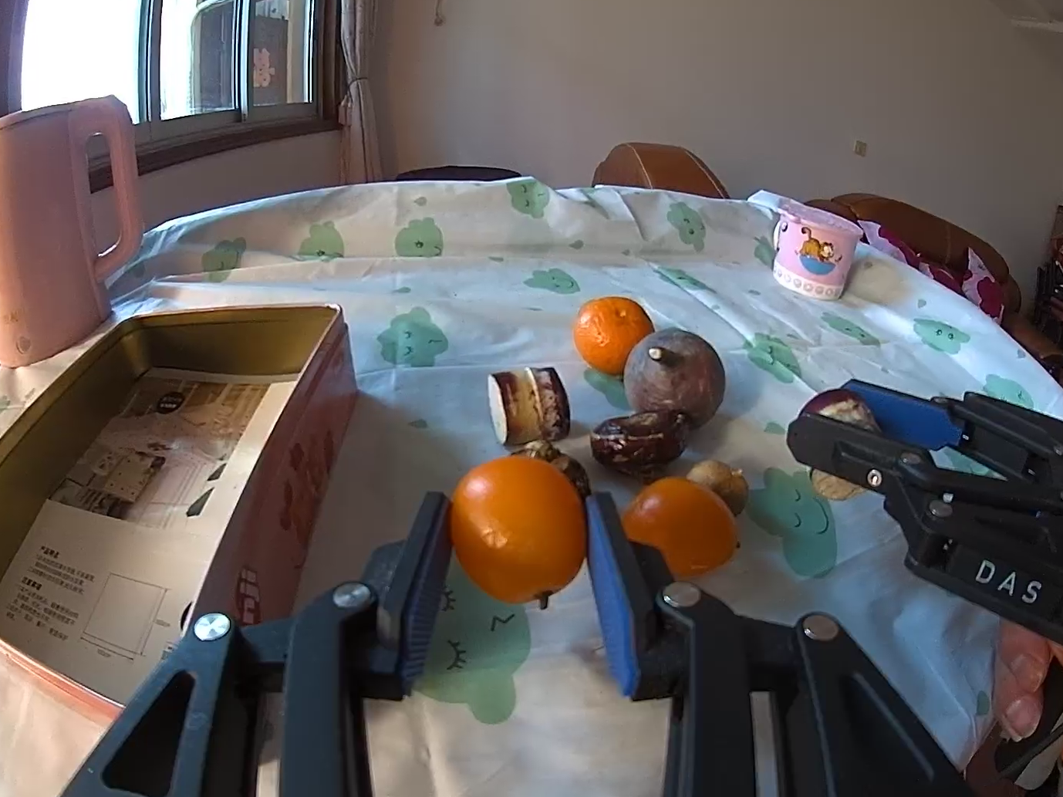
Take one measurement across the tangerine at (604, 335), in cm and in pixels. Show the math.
Physical size: about 4.5 cm
Opposite edges: (585, 363), (630, 299)
Size in the image = sqrt((630 - 585)^2 + (363 - 299)^2) = 78 px
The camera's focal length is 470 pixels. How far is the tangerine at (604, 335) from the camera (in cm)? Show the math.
Depth = focal length * physical size / size in the image = 470 * 4.5 / 78 = 27.1 cm
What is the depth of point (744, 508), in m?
0.179
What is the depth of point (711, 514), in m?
0.142
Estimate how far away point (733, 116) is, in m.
2.072
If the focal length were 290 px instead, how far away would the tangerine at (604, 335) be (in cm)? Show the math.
Depth = focal length * physical size / size in the image = 290 * 4.5 / 78 = 16.7 cm
